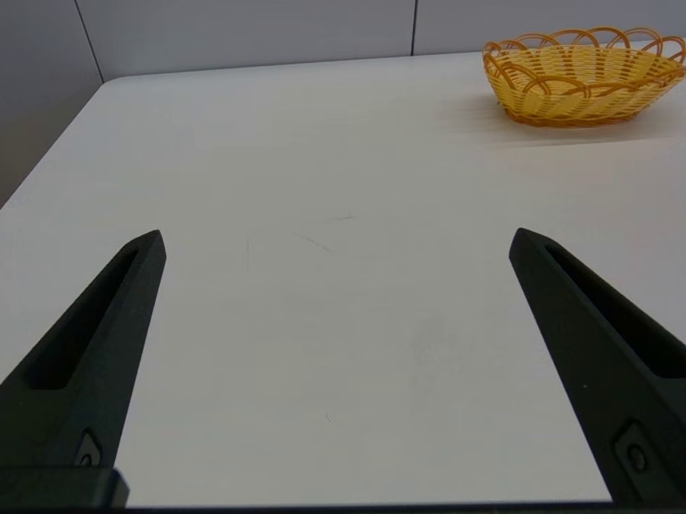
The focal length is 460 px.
What distance is the spot at pixel (191, 460) from the camera at? Answer in a sentence. The spot at pixel (191, 460) is at a depth of 198 millimetres.
What distance is the spot at pixel (454, 406) from the camera at? Answer in a sentence. The spot at pixel (454, 406) is at a depth of 220 millimetres.
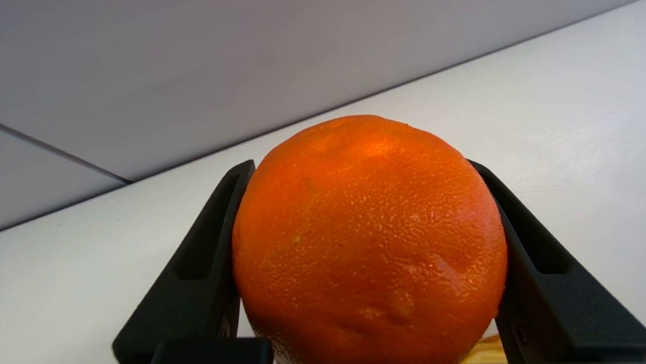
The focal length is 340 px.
What distance is the spot at pixel (483, 149) from the camera at? Answer in a sentence. The spot at pixel (483, 149) is at a depth of 204 millimetres.
What distance is the spot at pixel (360, 77) from the camera at? Answer in a sentence. The spot at pixel (360, 77) is at a depth of 189 millimetres.
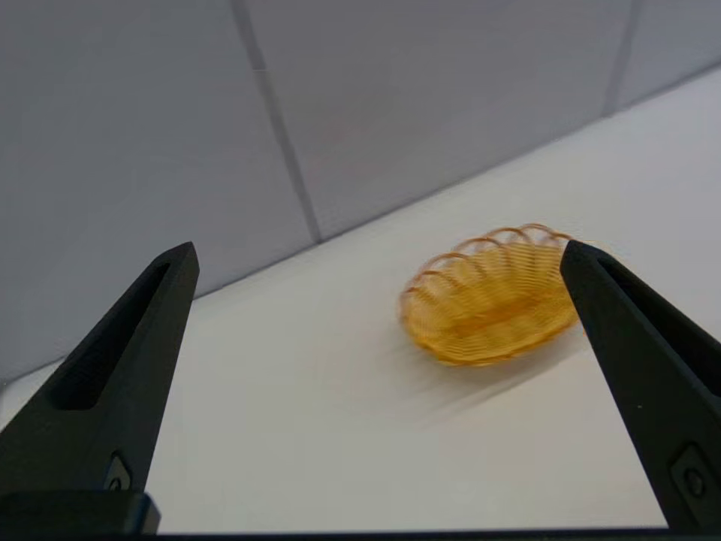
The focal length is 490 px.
What distance is the spot at pixel (92, 101) from the camera at? Answer in a sentence. The spot at pixel (92, 101) is at a depth of 366 millimetres.
What distance is the spot at pixel (309, 324) from the camera at? Answer in a sentence. The spot at pixel (309, 324) is at a depth of 512 millimetres.
